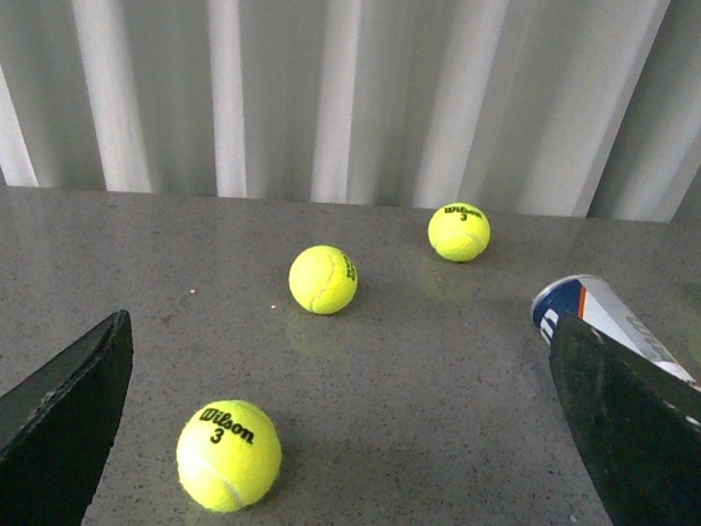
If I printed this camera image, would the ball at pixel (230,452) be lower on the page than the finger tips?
Yes

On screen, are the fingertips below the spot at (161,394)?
No

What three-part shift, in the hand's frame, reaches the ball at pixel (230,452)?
Left 4.6 cm, then down 20.6 cm, then forward 12.3 cm

